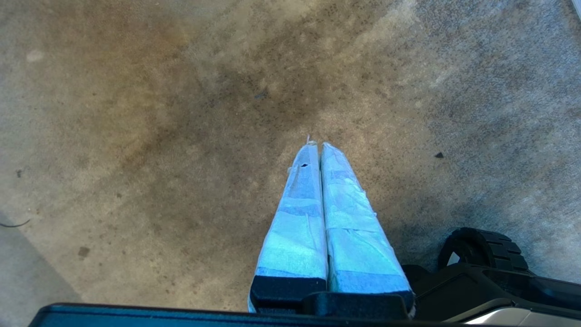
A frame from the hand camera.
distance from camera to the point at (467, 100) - 480 mm
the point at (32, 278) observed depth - 562 mm
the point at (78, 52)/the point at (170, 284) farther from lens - The point at (170, 284)
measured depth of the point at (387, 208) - 524 mm
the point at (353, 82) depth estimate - 475 mm
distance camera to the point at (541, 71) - 469 mm
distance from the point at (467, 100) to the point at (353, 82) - 190 mm
